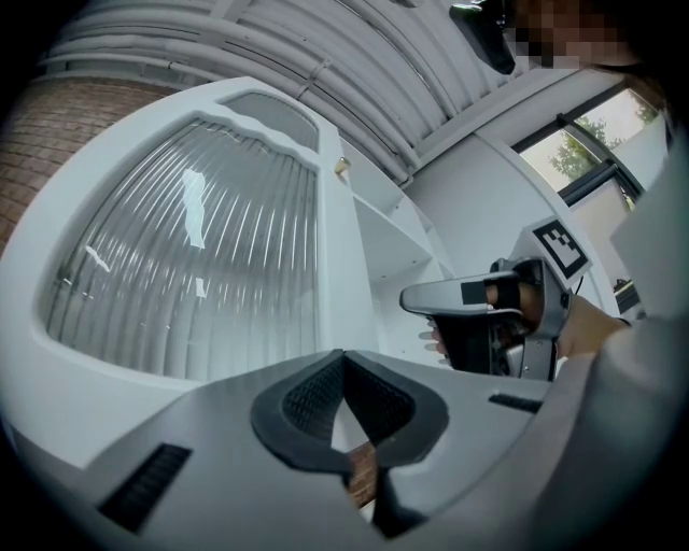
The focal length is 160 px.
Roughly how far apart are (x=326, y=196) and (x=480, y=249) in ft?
3.842

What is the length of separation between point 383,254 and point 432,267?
0.609 feet

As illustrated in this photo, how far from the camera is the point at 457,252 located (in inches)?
40.33

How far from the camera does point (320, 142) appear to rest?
252 millimetres

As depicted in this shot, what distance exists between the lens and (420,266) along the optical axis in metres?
0.535

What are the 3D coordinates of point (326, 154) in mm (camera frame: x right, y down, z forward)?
(-32, -205, 242)

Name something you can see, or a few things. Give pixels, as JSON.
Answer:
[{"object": "cabinet door", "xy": [194, 249]}]

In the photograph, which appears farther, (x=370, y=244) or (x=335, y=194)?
(x=370, y=244)

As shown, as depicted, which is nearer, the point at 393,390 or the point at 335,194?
the point at 393,390

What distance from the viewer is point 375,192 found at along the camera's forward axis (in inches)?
24.74

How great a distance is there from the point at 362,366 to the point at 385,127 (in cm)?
129.4

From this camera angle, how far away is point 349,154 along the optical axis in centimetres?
47.9

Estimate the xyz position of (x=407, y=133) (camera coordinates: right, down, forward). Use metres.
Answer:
(0.588, -1.329, 1.209)

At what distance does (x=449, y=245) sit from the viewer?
1.078 meters

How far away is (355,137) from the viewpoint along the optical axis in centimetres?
89.6

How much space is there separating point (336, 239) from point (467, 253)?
1173 millimetres

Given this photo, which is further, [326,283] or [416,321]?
[416,321]

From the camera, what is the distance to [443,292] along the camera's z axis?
0.125m
